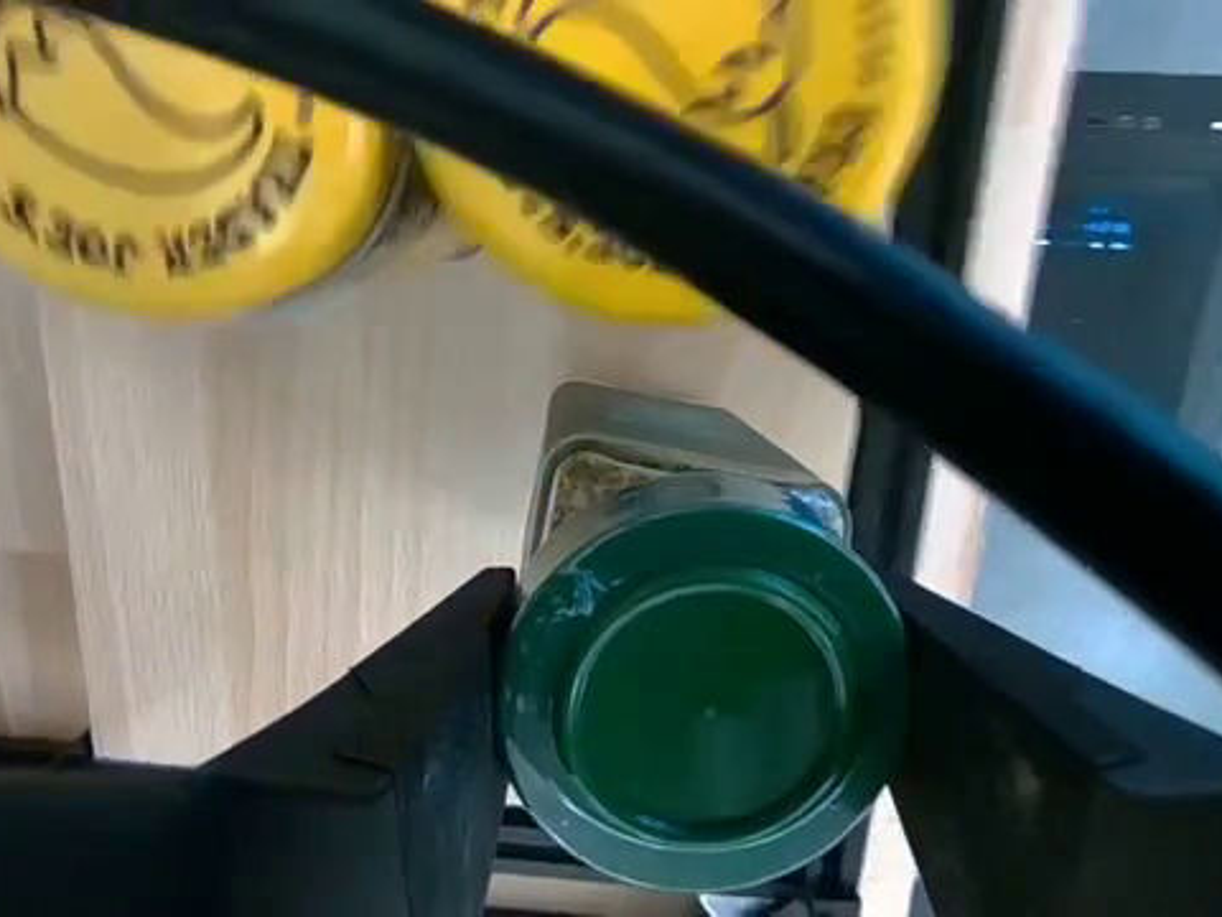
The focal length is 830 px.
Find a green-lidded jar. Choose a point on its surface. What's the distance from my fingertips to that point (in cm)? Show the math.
Where the fingertips would meet: at (692, 605), depth ≈ 10.9 cm
Green-lidded jar: at (701, 691), depth ≈ 8.7 cm
Forward = object depth − fingertip depth = 8.7 − 10.9 = -2.2 cm
Right of the fingertips ≈ -0.1 cm
Down from the fingertips ≈ 0.5 cm
Straight-line distance = √(forward² + right² + down²) = √((-2.2)² + (-0.1)² + 0.5²) = 2.3 cm
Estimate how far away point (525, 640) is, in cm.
8.4
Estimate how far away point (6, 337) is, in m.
0.247
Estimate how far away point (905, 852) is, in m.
0.248
